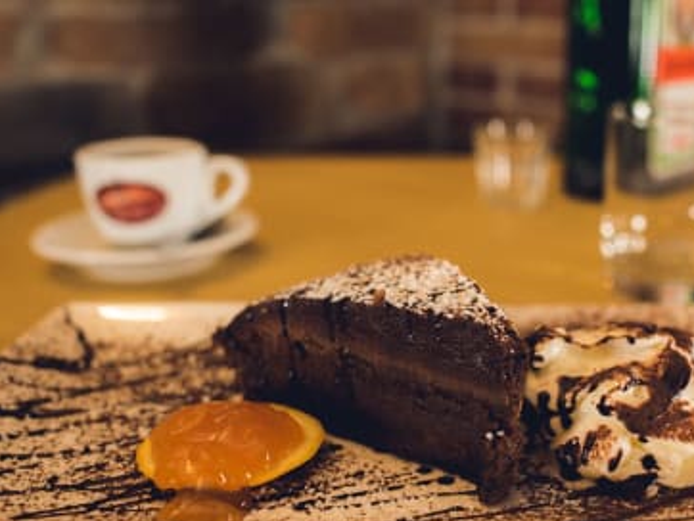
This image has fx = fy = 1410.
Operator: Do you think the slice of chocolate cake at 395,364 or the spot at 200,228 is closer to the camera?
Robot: The slice of chocolate cake at 395,364
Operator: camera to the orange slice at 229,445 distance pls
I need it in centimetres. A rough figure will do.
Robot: Approximately 47 centimetres
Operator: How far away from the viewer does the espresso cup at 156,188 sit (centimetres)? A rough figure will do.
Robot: Approximately 65 centimetres
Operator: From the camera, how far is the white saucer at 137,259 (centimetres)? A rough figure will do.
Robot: Approximately 63 centimetres
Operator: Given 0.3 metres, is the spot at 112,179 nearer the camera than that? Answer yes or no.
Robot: No
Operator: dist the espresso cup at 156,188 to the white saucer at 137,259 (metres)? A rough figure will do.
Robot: Approximately 0.04 metres
